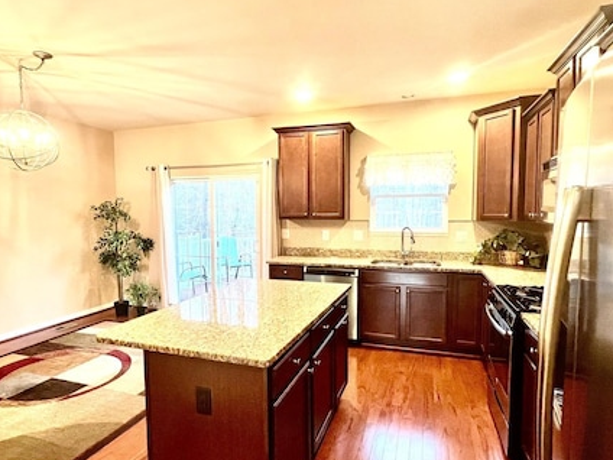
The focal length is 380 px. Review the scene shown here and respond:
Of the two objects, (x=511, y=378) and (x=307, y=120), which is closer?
(x=511, y=378)

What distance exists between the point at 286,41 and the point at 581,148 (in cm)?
245

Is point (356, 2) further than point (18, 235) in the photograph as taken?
No

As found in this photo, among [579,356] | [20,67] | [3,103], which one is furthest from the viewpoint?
[3,103]

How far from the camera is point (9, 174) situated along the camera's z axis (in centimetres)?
430

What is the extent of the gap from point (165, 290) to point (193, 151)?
6.60 feet

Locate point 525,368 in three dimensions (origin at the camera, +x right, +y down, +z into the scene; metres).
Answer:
(1.19, 0.76, 2.10)

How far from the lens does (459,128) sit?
14.1 feet

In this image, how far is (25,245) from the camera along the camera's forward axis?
14.7 ft

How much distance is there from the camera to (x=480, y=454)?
7.60ft

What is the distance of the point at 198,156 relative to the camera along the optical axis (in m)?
5.33

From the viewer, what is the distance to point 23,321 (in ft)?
14.7

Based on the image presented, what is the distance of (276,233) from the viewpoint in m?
4.86

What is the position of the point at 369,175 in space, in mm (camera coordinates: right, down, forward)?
(733, -630, 4543)

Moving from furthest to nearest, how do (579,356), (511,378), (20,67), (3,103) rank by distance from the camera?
(3,103) > (20,67) > (511,378) > (579,356)

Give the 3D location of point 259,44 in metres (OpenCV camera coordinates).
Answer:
(-0.35, -1.37, 2.86)

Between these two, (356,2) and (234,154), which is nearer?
(356,2)

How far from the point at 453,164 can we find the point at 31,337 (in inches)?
204

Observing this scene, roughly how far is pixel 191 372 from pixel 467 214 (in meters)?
3.63

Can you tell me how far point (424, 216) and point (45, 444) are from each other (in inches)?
156

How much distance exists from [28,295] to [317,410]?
4.14 m

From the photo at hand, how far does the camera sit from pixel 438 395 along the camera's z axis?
305 centimetres

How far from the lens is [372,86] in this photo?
3.86m
